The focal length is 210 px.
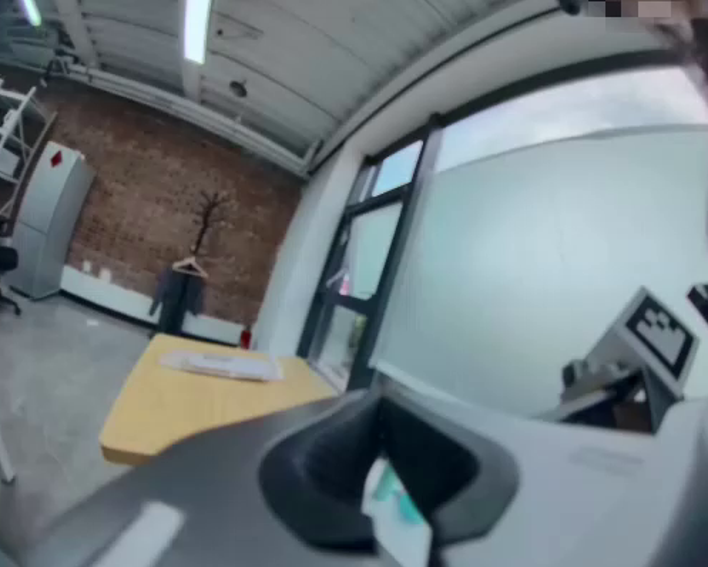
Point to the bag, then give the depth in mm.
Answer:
(222, 365), 586 mm

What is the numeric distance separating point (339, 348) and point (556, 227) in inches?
68.02

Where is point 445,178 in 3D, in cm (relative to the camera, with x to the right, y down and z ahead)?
(57.3, -68.1, 121.6)

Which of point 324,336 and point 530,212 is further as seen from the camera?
point 324,336

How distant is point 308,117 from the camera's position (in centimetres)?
217.6

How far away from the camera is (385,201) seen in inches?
62.89

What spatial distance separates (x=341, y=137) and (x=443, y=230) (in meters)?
1.764

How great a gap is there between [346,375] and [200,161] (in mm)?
3047

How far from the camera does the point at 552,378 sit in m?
0.522

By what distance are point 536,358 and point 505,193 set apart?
77.4cm

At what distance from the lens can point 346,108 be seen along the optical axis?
190.9cm

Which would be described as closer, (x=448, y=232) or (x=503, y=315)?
(x=503, y=315)

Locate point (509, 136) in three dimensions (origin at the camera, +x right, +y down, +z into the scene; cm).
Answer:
(85.0, -84.7, 87.6)

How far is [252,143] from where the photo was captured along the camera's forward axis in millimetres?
2325

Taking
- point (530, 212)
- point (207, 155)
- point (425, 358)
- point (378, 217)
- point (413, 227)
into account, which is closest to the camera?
point (530, 212)

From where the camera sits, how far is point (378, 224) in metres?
1.770

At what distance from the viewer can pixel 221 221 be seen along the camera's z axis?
248.5cm

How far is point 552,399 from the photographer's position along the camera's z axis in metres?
0.499
